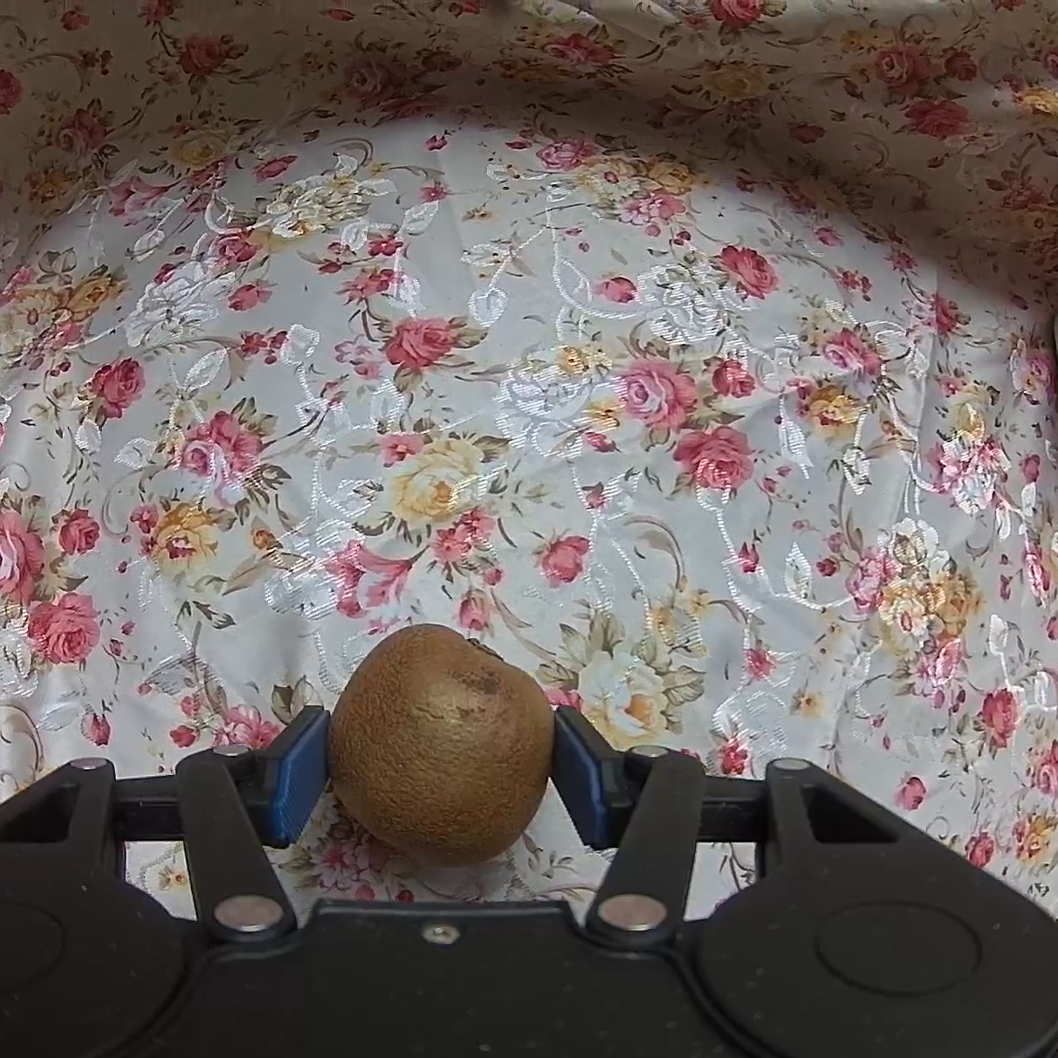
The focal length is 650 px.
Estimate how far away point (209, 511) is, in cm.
20.3
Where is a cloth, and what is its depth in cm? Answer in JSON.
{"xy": [437, 393], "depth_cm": 21.2}
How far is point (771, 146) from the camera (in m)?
0.236
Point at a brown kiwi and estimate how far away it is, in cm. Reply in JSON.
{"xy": [442, 743], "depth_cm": 12.3}
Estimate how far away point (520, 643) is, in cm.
19.5
